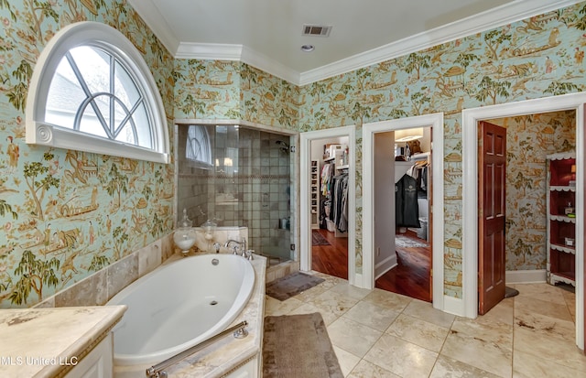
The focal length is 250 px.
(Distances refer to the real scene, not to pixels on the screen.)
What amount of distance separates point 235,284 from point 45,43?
6.68ft

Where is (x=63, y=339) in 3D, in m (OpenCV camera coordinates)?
(-0.62, 0.41, 0.68)

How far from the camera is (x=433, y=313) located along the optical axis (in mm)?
2338

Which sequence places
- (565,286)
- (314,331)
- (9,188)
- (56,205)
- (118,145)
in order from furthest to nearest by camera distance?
(565,286), (314,331), (118,145), (56,205), (9,188)

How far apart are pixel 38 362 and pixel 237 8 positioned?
7.94ft

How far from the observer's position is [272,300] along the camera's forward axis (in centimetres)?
259

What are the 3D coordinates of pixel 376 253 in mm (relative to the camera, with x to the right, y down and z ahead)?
(1109, 849, 3293)

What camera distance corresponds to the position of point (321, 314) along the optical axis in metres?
2.34

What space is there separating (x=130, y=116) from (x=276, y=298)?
2188mm

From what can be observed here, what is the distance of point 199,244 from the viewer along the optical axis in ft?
8.84

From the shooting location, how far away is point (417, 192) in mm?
5406

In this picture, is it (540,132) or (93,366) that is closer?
(93,366)

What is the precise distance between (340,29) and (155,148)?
6.84 ft

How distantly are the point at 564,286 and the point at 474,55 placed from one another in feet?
9.32

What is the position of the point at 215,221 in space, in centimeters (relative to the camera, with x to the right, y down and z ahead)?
(-91, 38, 291)

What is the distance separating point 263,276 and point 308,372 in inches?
28.4

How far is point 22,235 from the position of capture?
3.62ft

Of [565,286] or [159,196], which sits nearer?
[159,196]

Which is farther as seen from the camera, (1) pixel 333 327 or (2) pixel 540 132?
(2) pixel 540 132

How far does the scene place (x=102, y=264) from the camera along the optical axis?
158 centimetres

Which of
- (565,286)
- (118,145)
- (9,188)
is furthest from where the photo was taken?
(565,286)

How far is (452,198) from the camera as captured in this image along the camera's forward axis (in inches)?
92.1

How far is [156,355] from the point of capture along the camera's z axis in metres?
1.05
